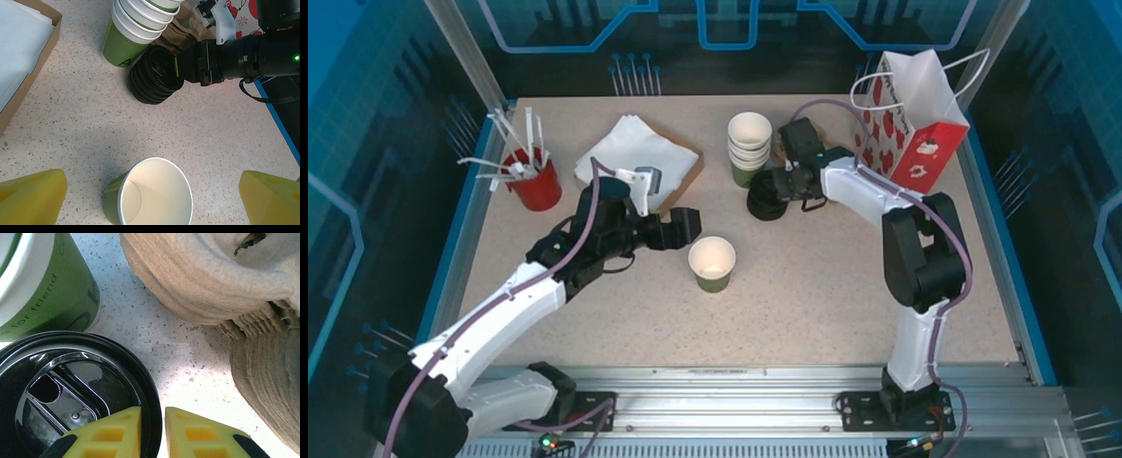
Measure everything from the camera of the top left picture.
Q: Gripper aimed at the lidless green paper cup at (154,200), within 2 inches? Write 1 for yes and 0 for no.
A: 0
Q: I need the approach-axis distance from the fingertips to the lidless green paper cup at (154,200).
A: 10.4 centimetres
